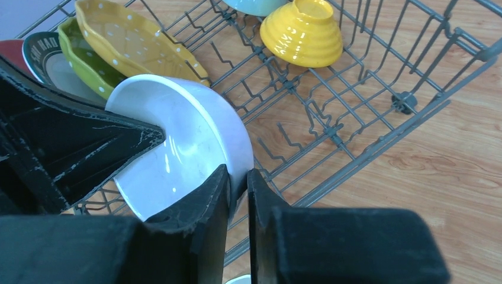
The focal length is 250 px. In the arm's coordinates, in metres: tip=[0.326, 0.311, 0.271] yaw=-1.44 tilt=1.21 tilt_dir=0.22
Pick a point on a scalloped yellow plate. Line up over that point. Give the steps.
Scalloped yellow plate: at (128, 41)
Spot straight below the gripper: (238, 171)
Gap right in the picture ≈ -0.191 m
Gap up in the picture ≈ 0.211 m
Picture right, in the arm's axes = (cos(yaw), sin(yaw)) = (cos(-1.44), sin(-1.44)) = (0.130, -0.991)
Picture up, in the arm's axes = (-sin(yaw), cos(yaw)) = (0.991, 0.130)
Move = gap right × picture right + gap up × picture up = -0.191 × (0.130, -0.991) + 0.211 × (0.991, 0.130) = (0.184, 0.217) m
Target = tip + move = (0.326, 0.311) + (0.184, 0.217) = (0.510, 0.528) m
Distance to move = √(0.184² + 0.217²) = 0.285 m
Already lined up (within 0.02 m)? 0.285 ≥ 0.02, so no
